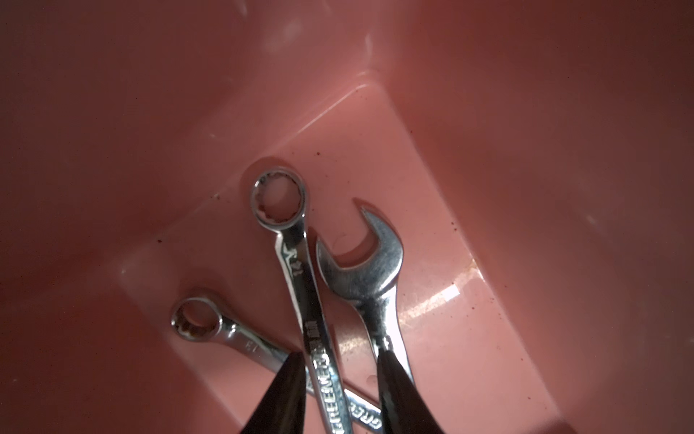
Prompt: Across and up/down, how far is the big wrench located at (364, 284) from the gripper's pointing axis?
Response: Move 0.8 cm to the right and 2.4 cm up.

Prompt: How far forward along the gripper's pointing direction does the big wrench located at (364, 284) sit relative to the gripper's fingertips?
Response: About 1.5 cm, forward only.

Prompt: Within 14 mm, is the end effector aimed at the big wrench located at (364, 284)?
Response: Nope.

